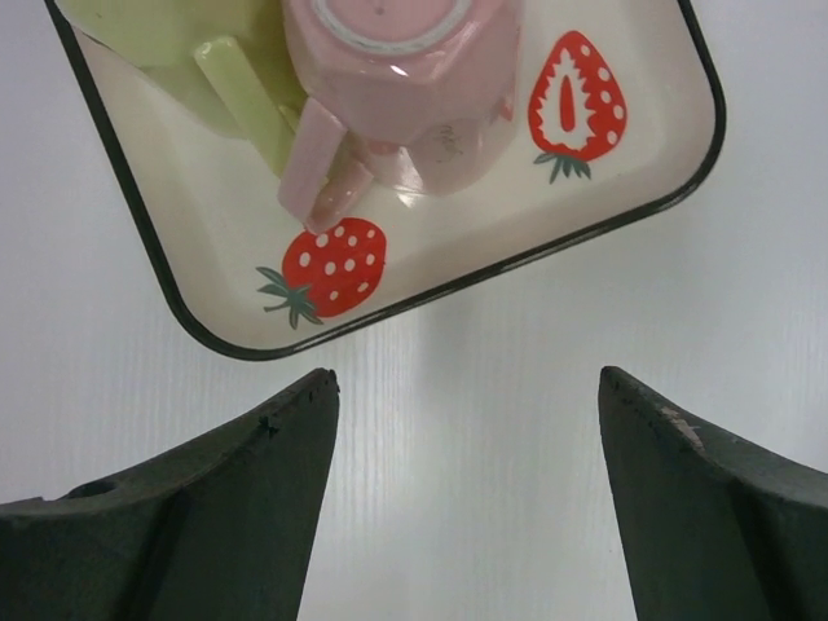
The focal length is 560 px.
tool tip to the salmon mug at (x=405, y=64):
3 inches
gripper advance to level with the strawberry-print tray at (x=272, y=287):
4 inches
sideways move to the strawberry-print tray:
4 inches to the left
